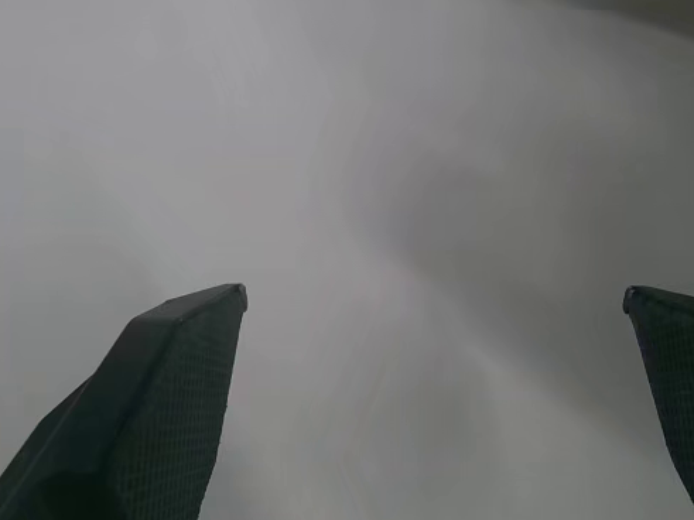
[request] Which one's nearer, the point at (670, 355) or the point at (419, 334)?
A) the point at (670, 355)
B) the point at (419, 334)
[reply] A) the point at (670, 355)
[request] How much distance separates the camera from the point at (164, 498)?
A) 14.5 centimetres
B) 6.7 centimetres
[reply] B) 6.7 centimetres
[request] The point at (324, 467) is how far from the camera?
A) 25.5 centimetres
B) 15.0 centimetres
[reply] B) 15.0 centimetres
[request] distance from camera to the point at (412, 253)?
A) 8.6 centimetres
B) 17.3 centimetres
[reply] B) 17.3 centimetres
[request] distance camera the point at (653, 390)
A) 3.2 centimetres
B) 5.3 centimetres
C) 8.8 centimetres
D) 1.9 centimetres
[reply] C) 8.8 centimetres
